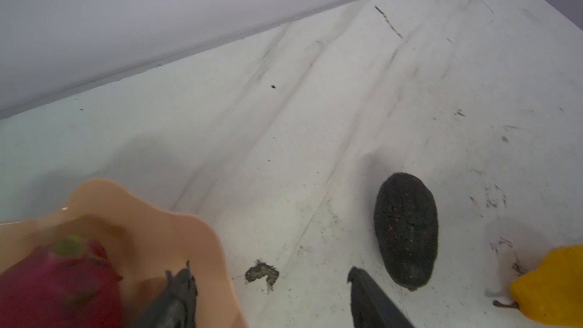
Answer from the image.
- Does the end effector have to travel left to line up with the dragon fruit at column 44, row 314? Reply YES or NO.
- YES.
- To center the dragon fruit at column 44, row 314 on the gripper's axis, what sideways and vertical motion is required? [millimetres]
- Left by 139 mm and down by 60 mm.
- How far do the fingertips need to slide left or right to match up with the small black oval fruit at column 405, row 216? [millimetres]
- Right by 119 mm.
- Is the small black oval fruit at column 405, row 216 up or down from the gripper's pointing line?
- Down.
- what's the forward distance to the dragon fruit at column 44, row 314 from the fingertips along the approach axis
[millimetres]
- Approx. 23 mm.
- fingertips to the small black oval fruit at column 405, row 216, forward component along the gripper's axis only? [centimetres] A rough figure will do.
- Approx. 11 cm.
